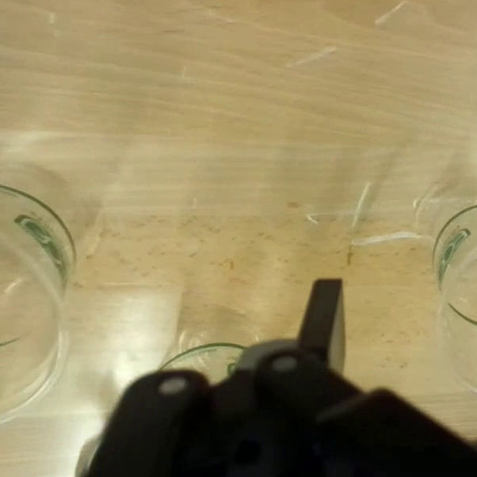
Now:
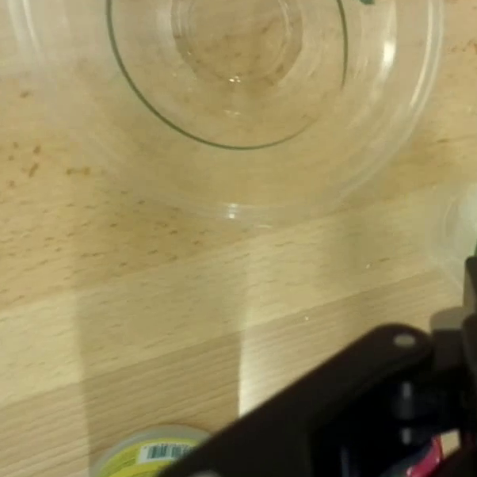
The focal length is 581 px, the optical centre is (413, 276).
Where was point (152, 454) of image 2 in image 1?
out of view
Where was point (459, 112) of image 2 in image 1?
[227, 301]
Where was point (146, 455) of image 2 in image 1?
out of view
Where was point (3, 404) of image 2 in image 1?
out of view
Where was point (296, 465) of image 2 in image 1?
on the gripper
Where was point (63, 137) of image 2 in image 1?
out of view
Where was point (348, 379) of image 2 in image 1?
on the gripper
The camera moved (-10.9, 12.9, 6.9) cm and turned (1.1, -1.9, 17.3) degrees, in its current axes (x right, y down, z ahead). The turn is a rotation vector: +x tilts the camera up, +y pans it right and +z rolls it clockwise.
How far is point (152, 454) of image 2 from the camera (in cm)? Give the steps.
Match in image 1: out of view, so can't triangulate
Depth ≈ 26.2 cm
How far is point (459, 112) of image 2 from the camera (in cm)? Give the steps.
Match in image 1: (227, 301)
Lens distortion: small
With the camera's turn undone = (227, 301) rotated by (-1.1, 1.9, -17.3) degrees = (265, 363)
Shift in y = 363 - 112 = 251 px
Pixels from centre = 363 - 276 = 87 px
Depth = (focal length × move down - pixels from centre × move ahead) / shift = (581 × 12.9 - 87 × 6.9) / 251 = (7494.9 - 600.3) / 251 = 6894.6 / 251 = 27.5 cm
